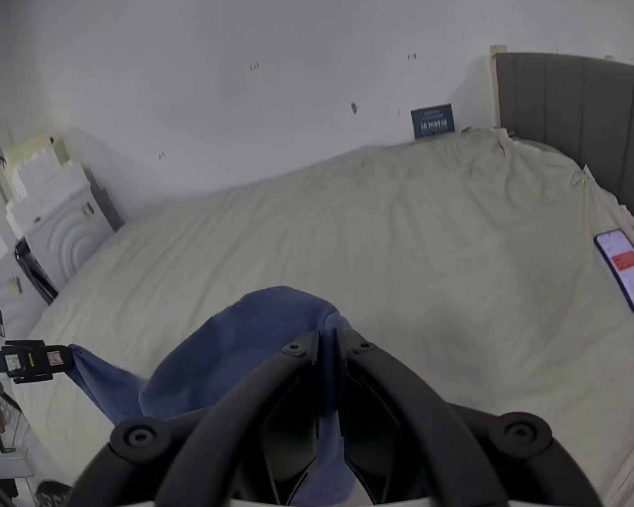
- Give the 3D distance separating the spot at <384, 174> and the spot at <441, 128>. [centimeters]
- I'd say 44.6 centimeters.
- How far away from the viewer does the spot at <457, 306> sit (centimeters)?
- It's about 32.9 centimeters away.
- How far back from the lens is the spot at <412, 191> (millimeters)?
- The spot at <412, 191> sits about 589 millimeters away.
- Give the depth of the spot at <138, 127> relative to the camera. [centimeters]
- 102.2 centimeters from the camera.
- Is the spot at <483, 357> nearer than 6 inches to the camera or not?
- No
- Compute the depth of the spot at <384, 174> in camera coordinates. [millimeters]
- Somewhere near 715 millimeters.
